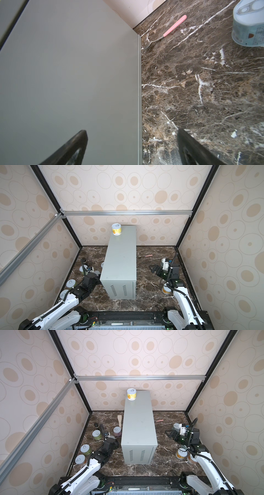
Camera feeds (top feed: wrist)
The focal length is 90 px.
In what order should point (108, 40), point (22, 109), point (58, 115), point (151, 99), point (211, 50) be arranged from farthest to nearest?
point (151, 99) > point (108, 40) > point (211, 50) > point (58, 115) > point (22, 109)

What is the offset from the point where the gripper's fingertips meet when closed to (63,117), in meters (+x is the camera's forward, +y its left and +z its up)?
(0.075, 0.125, -0.010)

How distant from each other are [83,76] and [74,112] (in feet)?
0.247

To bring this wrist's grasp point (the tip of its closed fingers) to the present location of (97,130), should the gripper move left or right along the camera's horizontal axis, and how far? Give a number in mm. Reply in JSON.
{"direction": "left", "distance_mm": 76}

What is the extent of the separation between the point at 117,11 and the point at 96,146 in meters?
0.541

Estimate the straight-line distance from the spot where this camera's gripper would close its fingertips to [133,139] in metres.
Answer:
0.219

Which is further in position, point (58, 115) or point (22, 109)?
point (58, 115)

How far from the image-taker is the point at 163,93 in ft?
0.955

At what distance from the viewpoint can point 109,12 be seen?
0.322 metres

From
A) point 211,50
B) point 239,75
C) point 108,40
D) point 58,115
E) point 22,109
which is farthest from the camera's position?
point 108,40

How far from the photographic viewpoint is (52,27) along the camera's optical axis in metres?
0.186

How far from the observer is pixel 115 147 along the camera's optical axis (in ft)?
0.765

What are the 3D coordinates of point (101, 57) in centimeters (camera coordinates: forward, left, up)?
(25.8, 8.5, 6.4)

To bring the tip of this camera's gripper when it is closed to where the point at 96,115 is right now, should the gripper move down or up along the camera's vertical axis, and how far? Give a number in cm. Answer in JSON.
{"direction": "down", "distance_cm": 2.2}

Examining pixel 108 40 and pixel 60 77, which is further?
pixel 108 40

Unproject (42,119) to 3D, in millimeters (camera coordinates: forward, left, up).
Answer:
(149, 144, -56)

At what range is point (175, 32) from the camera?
0.318 metres

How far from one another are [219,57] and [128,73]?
246 millimetres

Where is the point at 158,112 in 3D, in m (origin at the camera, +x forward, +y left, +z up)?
(0.286, -0.083, -0.090)

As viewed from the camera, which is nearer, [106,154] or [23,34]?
[23,34]

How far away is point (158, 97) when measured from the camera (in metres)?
0.298

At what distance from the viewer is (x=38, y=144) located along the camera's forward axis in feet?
0.460

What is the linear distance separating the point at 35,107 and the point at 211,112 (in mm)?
333

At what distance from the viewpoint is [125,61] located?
331mm

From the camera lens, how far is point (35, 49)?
161 millimetres

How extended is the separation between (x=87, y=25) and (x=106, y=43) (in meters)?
0.063

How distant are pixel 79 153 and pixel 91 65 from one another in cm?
18.6
